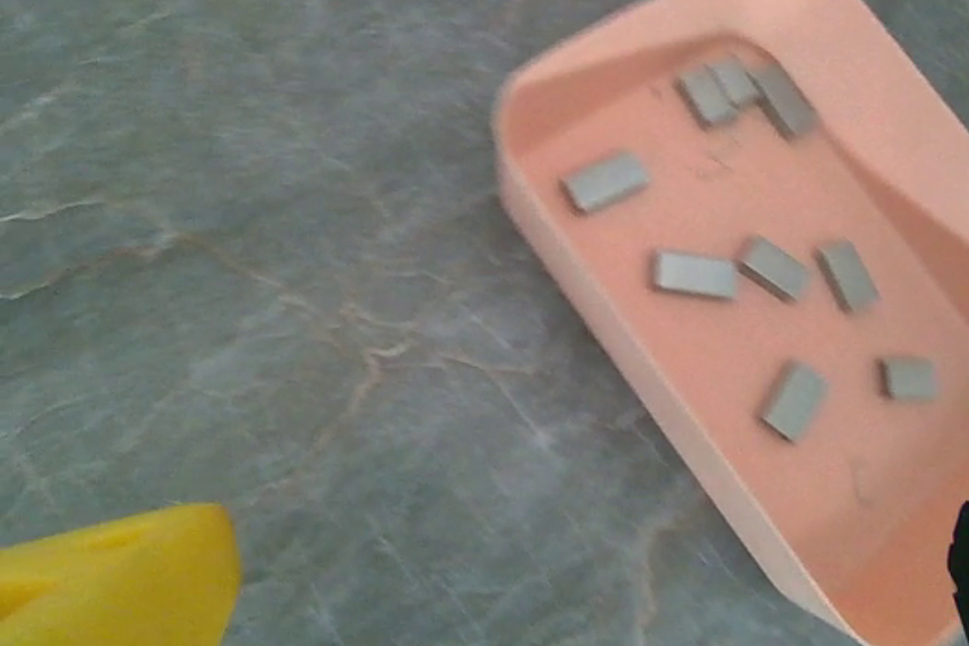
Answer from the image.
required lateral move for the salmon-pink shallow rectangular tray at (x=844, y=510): Right.
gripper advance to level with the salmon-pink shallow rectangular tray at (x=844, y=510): 10.2 centimetres.
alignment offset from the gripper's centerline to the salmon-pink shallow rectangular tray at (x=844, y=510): 7.9 centimetres right, 9.3 centimetres down.
